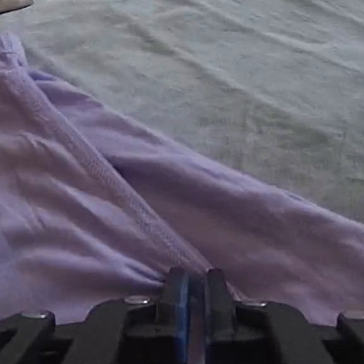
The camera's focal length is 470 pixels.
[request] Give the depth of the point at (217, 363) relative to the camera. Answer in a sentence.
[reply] Its depth is about 92 mm.
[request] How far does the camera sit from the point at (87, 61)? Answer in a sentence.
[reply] I'd estimate 264 mm.
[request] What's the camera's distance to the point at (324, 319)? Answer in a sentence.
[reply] That's 145 mm.
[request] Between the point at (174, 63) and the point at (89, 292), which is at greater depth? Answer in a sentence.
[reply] That would be the point at (174, 63).
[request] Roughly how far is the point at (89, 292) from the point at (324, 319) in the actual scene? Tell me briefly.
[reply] Somewhere around 79 mm.
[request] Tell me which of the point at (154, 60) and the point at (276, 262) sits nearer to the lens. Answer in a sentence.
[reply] The point at (276, 262) is nearer.
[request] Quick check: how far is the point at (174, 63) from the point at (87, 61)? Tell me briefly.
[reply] About 51 mm apart.
